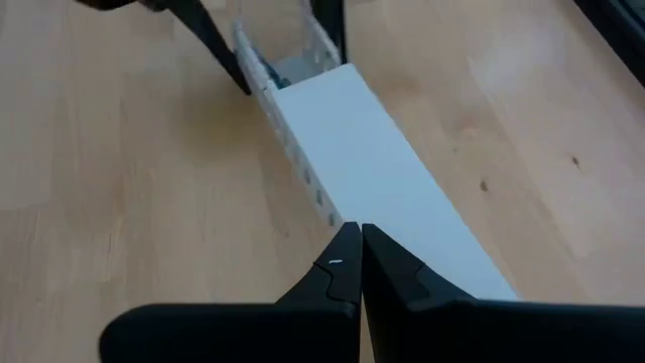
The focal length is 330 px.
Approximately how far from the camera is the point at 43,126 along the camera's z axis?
0.751 ft

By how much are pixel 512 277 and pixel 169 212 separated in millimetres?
216

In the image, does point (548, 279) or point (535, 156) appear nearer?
point (548, 279)

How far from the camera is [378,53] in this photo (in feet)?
0.903

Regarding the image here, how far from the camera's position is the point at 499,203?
0.709 ft

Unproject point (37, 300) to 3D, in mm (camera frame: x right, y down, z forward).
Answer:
(-162, 66, 182)

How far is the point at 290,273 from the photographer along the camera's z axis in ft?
0.632

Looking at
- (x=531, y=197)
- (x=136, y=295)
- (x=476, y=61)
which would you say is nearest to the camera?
(x=136, y=295)

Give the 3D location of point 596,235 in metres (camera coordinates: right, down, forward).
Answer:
(0.173, 0.033, 0.207)

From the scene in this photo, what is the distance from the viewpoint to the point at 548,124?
0.246 meters

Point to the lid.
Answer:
[372,151]

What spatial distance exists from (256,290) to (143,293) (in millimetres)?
65

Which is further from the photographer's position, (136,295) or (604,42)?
(604,42)

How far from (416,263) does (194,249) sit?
0.161 m

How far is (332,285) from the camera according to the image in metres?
0.065

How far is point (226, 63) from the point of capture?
207 mm

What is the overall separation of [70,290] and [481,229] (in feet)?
0.818

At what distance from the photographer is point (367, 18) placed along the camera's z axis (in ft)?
0.961
